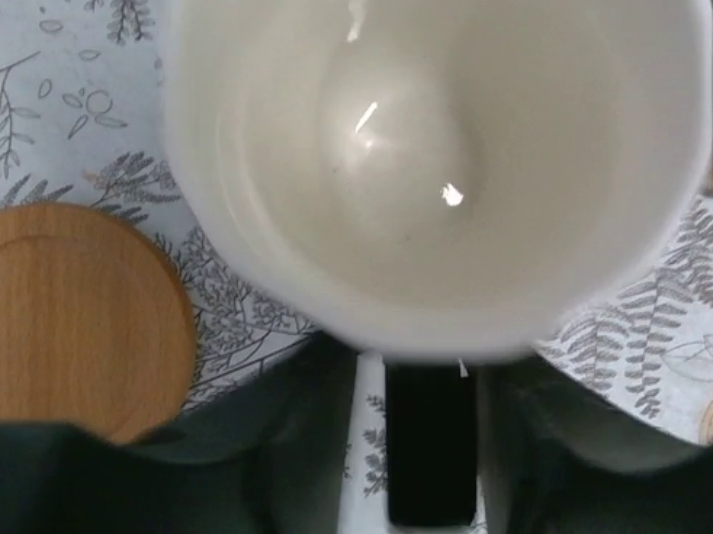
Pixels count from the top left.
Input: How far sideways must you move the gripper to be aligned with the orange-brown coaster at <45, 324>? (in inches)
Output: That's 4.7 in to the left.
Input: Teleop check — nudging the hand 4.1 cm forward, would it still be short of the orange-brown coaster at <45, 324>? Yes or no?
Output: no
